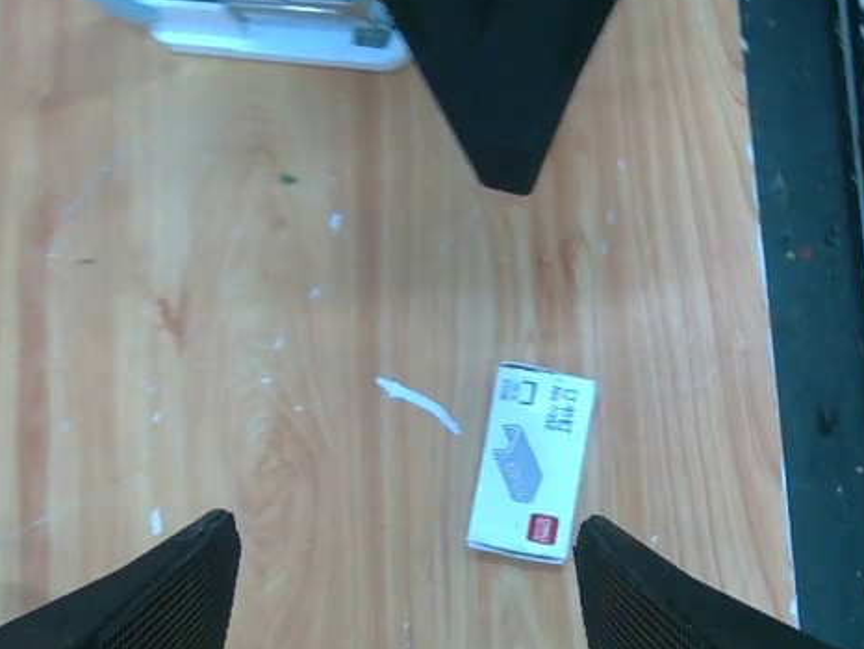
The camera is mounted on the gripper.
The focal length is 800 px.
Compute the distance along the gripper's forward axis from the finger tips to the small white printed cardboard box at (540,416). 74 mm.
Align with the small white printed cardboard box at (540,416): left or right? Right.
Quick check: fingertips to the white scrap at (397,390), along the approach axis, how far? 100 mm.
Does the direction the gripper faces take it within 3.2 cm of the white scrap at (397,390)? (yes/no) No.
